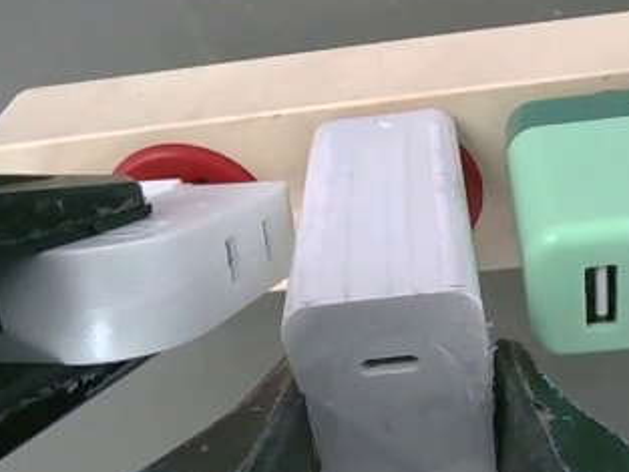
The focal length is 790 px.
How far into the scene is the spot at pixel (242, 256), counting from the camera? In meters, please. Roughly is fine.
0.13 m
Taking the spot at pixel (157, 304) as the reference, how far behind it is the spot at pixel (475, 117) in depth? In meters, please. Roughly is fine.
0.04 m
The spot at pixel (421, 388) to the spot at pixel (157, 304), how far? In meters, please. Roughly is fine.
0.04 m
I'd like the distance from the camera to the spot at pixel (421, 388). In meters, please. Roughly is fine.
0.12 m
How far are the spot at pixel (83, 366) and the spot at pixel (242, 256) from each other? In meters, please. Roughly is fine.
0.03 m
